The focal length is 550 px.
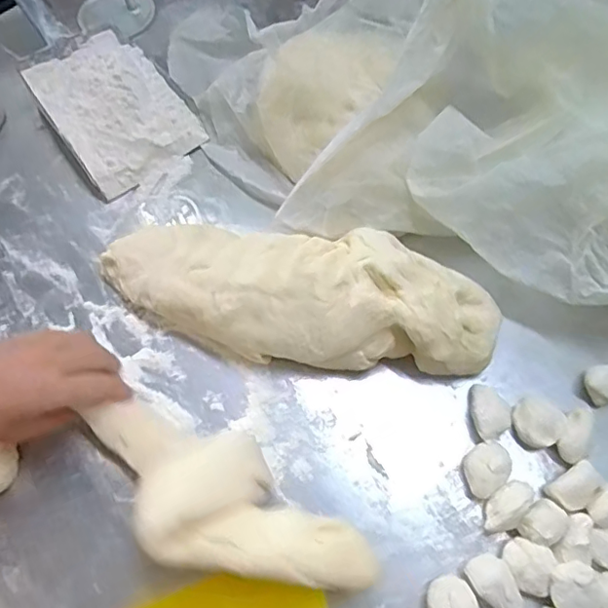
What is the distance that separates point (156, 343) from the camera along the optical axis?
20.27 inches

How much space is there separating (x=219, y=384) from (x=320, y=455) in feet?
0.35

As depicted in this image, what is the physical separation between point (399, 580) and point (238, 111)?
464mm

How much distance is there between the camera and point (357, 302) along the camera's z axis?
46.0cm

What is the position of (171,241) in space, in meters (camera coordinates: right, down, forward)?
(-0.122, -0.058, 0.510)

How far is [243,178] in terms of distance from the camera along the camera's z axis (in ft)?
1.88

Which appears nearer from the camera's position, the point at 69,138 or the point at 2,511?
the point at 2,511

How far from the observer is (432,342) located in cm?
44.9

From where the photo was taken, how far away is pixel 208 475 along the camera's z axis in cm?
41.3

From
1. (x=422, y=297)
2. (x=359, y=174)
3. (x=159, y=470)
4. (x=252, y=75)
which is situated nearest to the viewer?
(x=159, y=470)

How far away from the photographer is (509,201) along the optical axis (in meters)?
0.47

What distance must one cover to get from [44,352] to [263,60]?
0.36m

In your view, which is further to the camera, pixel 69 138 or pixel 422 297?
pixel 69 138

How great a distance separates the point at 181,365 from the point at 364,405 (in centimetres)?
16.9

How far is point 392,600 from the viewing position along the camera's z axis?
0.42m

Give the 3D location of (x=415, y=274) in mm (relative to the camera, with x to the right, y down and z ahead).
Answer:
(94, -25, 463)

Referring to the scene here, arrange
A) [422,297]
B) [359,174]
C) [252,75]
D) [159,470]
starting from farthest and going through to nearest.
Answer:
[252,75] → [359,174] → [422,297] → [159,470]

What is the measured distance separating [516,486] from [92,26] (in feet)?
2.12

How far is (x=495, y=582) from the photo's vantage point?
1.319ft

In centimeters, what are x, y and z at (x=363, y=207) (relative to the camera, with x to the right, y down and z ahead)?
(5.6, -9.0, 51.5)

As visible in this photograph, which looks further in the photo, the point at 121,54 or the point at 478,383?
the point at 121,54

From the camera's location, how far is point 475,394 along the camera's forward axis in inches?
18.91

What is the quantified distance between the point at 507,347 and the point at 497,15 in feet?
0.92
